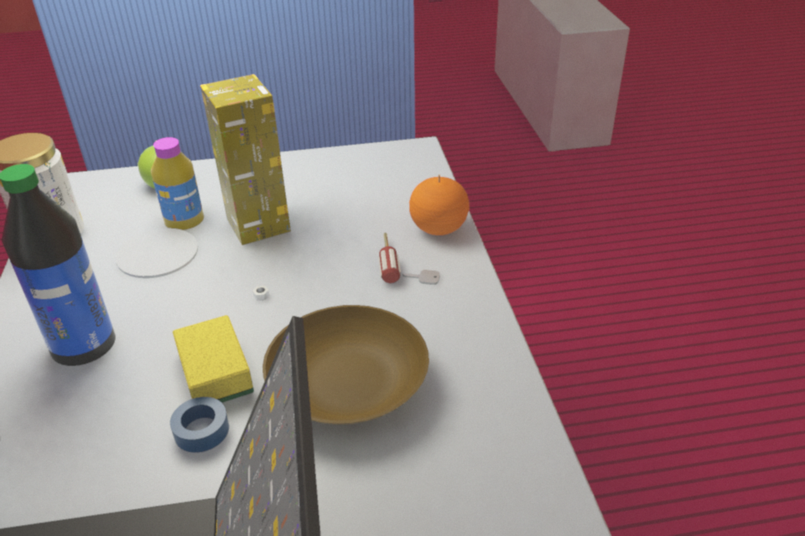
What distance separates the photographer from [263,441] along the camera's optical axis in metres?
0.524

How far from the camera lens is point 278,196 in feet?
3.058

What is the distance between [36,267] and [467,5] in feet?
10.178

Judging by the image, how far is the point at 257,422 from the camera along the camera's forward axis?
1.825 ft

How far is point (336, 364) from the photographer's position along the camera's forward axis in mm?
772

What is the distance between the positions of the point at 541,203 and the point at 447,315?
1.374 metres

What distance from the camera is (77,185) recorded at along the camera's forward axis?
1.073m

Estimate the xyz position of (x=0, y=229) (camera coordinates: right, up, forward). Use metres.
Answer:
(-1.125, 0.109, 2.094)

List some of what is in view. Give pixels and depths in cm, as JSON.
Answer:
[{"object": "screwdriver", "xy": [389, 263], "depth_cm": 87.5}, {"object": "sponge", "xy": [213, 360], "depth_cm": 73.9}]

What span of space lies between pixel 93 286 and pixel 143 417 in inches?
5.69

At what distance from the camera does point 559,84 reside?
2235 mm

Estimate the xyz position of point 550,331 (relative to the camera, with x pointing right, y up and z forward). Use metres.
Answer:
(0.340, -0.145, 1.718)

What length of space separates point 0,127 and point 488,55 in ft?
5.976

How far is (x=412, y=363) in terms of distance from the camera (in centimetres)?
75.4

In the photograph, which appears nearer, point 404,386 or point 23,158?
point 404,386

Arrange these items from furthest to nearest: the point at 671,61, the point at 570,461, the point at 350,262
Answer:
the point at 671,61 → the point at 350,262 → the point at 570,461

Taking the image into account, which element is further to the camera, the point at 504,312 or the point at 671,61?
the point at 671,61

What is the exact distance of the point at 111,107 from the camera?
1.308m
